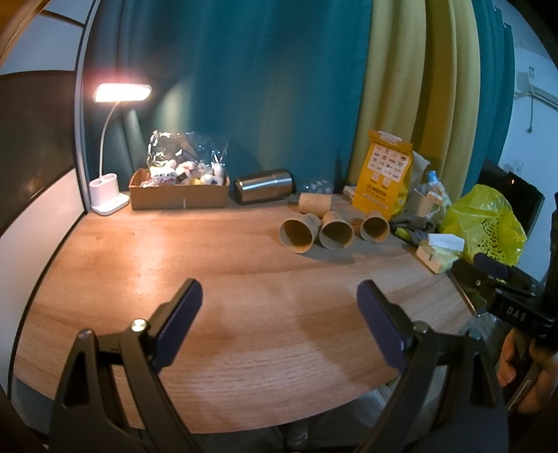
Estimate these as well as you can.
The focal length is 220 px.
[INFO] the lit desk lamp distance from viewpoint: 16.7 inches
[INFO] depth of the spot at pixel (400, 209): 23.2 inches
